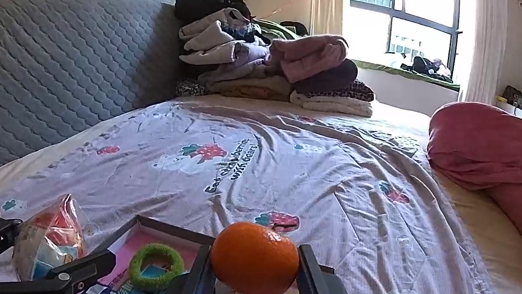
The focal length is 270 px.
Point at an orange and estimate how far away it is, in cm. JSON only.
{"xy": [253, 259], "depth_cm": 9.9}
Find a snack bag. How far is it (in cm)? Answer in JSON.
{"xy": [51, 240], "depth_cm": 12.3}
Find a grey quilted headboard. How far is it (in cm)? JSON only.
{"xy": [85, 71], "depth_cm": 77.5}
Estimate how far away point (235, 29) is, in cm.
122.9
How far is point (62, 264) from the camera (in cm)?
12.2
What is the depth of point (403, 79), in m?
2.28
